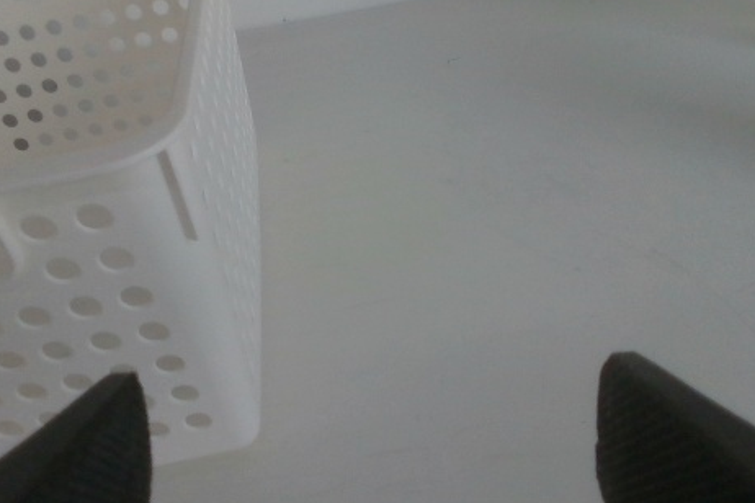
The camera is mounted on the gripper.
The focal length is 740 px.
- does the gripper's pointing line pass within 4 cm of the dustbin at (48, 213)
(yes/no)
= No.
- Would a 20 cm advance of the TCP along its approach vector fall short of the dustbin at (48, 213)? (yes/no)
= No.
